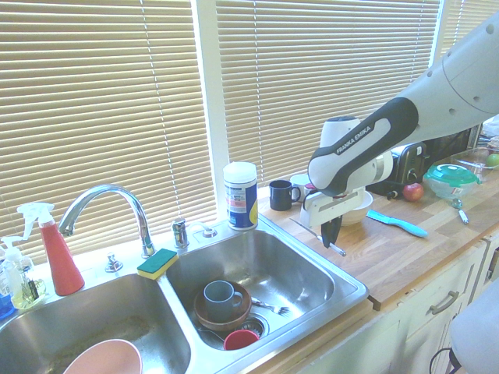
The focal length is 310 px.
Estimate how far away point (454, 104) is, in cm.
41.5
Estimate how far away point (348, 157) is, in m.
0.542
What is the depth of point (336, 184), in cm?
58.5
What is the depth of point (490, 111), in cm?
41.3
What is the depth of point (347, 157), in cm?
54.5
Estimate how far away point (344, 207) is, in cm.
79.7
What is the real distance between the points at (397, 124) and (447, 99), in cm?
6.8
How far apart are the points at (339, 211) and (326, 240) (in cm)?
9.5
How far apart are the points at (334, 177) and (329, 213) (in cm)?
21.3
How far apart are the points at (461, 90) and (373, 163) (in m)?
0.215
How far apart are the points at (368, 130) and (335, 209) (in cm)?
31.9
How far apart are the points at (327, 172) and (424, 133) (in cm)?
17.9
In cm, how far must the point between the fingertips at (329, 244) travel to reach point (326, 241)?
2.0
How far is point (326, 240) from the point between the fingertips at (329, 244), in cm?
2.5
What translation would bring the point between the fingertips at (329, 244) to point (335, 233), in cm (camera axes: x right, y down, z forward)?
1.1, -3.3, -2.2
